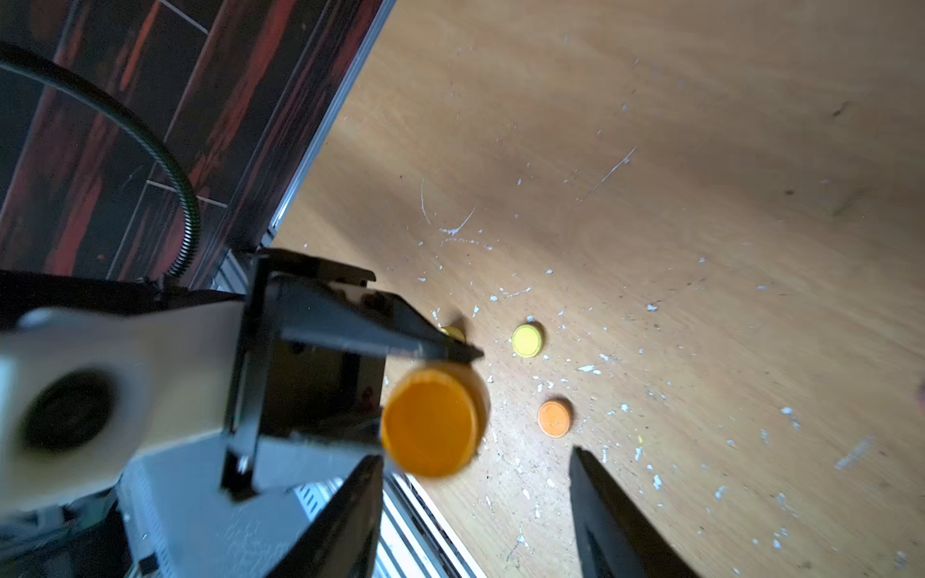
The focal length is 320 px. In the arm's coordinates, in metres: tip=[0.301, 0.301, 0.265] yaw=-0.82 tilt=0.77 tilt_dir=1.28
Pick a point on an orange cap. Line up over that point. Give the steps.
Orange cap: at (554, 418)
Spot straight below the gripper: (470, 470)
Error right in the image ≈ -0.028 m, ignoring height (the point only appears right of the landing spot because of the viewpoint)
Error up in the image ≈ -0.030 m, ignoring height (the point only appears above the landing spot because of the viewpoint)
Image right, in the arm's axes = (cos(yaw), sin(yaw)) = (cos(-0.82), sin(-0.82)) = (0.682, -0.731)
Image up, in the arm's axes = (-sin(yaw), cos(yaw)) = (0.731, 0.682)
Move = error right · image right + error up · image up = -0.028 · (0.682, -0.731) + (-0.030) · (0.731, 0.682) = (-0.041, 0.000) m
New position = tip + move = (0.301, 0.301) + (-0.041, 0.000) = (0.260, 0.301) m
Length of the move = √((-0.041)² + 0.000²) = 0.041 m
Lined up before the move (within 0.02 m)? 0.041 ≥ 0.02, so no
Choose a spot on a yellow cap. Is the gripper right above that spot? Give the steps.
Yellow cap: at (526, 340)
Spot straight below the gripper: (470, 470)
Error right in the image ≈ -0.052 m, ignoring height (the point only appears right of the landing spot because of the viewpoint)
Error up in the image ≈ 0.042 m
Image right, in the arm's axes = (cos(yaw), sin(yaw)) = (cos(-0.82), sin(-0.82)) = (0.682, -0.731)
Image up, in the arm's axes = (-sin(yaw), cos(yaw)) = (0.731, 0.682)
Move = error right · image right + error up · image up = -0.052 · (0.682, -0.731) + 0.042 · (0.731, 0.682) = (-0.005, 0.067) m
New position = tip + move = (0.301, 0.301) + (-0.005, 0.067) = (0.296, 0.368) m
Length of the move = √((-0.005)² + 0.067²) = 0.067 m
Lined up (within 0.02 m)? 0.067 ≥ 0.02, so no
